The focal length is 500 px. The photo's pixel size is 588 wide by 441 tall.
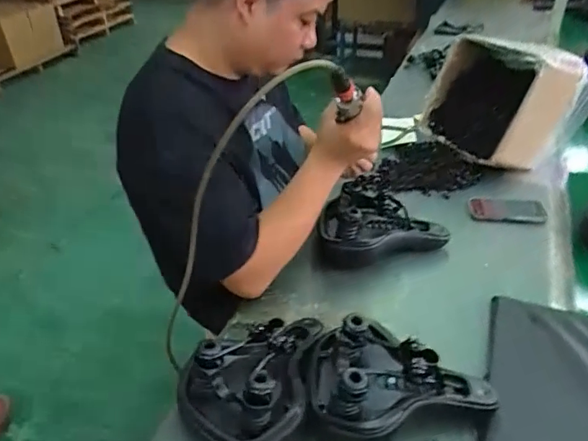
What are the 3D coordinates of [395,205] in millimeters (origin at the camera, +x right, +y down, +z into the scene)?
(193, -28, 962)

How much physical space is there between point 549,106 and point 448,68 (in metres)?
0.264

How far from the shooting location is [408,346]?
69.8 centimetres

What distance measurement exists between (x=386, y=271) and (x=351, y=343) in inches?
11.59

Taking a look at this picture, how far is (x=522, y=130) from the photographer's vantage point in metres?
1.120

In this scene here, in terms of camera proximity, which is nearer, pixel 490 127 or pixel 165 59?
pixel 165 59

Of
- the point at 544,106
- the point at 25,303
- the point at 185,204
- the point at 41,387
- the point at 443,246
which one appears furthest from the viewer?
the point at 25,303

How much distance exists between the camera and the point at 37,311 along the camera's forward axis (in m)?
2.031

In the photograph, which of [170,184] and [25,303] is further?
[25,303]

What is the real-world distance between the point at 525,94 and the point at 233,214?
0.692 m

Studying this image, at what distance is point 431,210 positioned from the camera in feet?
3.664

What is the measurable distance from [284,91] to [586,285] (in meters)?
0.734

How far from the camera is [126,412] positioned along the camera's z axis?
5.147 feet

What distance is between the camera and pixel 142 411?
1.568m

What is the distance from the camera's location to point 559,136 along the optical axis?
3.860ft

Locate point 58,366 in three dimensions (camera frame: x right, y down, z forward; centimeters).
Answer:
(-82.4, 51.2, 169.2)

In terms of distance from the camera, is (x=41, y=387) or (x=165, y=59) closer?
(x=165, y=59)

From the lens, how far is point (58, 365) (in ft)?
5.554

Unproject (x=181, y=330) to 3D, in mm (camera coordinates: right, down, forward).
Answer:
(-369, 361, 1612)

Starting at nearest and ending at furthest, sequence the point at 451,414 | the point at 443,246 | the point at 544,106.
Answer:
the point at 451,414 → the point at 443,246 → the point at 544,106

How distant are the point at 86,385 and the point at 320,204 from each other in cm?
120.4

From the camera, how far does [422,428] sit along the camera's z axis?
26.93 inches

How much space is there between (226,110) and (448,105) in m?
0.636
